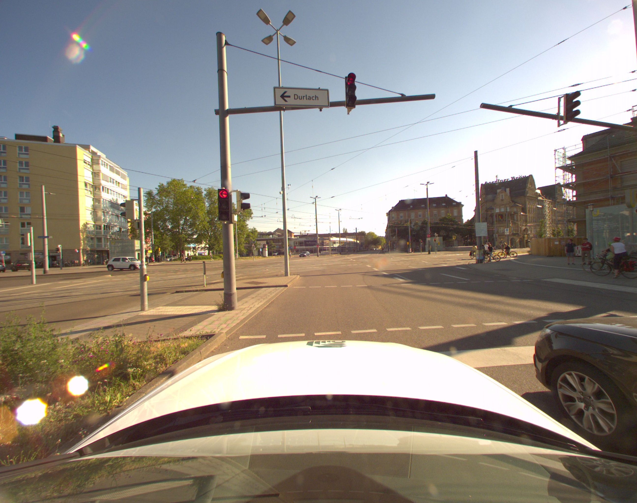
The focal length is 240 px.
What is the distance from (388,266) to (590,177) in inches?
994

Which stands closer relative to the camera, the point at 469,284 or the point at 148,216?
the point at 469,284

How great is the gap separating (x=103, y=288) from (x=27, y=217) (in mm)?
53309

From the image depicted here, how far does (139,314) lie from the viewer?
6400 millimetres

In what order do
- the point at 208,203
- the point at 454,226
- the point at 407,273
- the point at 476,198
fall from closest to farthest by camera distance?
the point at 407,273 < the point at 476,198 < the point at 208,203 < the point at 454,226

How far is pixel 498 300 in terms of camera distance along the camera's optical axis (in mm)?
7169

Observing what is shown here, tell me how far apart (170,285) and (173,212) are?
2048 inches

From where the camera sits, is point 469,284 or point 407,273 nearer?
point 469,284

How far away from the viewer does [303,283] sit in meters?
11.6

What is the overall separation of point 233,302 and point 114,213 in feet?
222

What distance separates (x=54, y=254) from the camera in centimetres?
4413

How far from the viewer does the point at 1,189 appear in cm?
4199

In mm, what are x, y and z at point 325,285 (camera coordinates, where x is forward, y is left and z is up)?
(10719, -128, -1569)

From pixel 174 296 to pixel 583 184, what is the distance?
39342 mm

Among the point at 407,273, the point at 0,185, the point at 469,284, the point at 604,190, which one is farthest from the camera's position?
the point at 0,185

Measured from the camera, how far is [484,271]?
1593cm

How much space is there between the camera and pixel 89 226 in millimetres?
48268

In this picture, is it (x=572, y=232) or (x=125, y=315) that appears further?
(x=572, y=232)

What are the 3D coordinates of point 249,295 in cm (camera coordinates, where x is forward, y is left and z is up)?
(850, 263, -158)

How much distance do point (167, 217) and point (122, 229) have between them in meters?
12.8

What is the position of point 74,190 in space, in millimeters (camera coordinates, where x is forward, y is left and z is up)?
(45070, 46989, 11049)

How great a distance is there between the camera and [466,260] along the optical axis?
26.3 meters

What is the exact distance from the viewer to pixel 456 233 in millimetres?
78001
